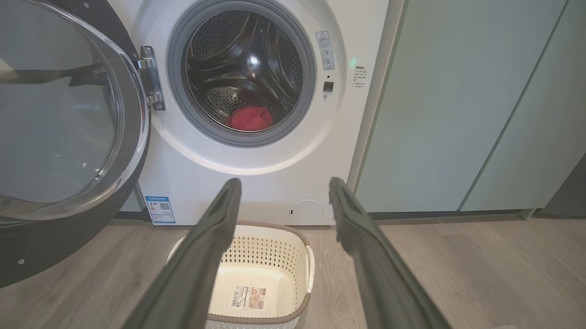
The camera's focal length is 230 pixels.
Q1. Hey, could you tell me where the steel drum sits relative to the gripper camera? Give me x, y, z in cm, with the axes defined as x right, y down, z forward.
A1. (-10.4, -19.8, 52.3)

